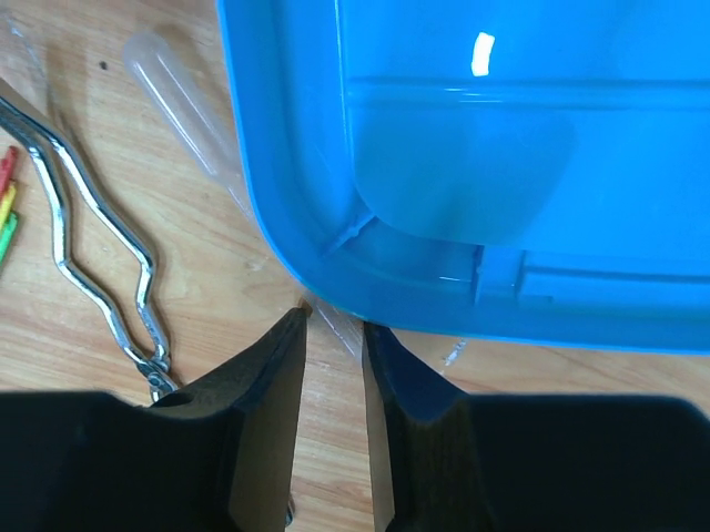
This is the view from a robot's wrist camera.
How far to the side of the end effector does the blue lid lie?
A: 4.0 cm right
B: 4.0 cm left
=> A
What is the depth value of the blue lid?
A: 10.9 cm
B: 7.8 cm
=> A
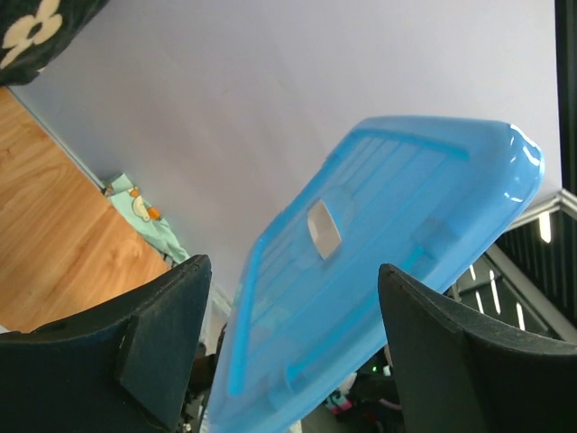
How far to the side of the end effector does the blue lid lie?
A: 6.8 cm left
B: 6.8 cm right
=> B
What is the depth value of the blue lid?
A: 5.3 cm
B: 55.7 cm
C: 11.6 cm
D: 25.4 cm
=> D
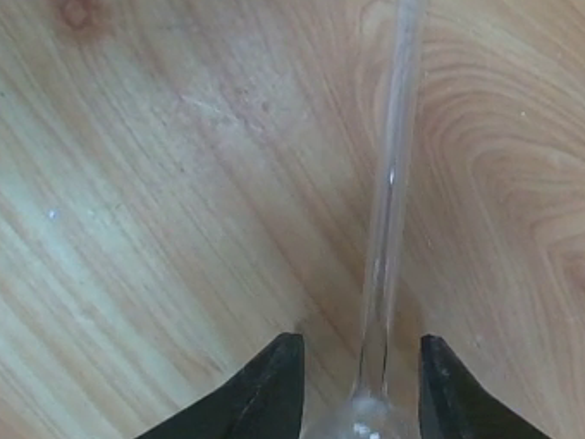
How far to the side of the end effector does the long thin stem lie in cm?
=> 0.7 cm right
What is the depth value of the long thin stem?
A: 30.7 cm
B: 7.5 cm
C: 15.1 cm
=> C
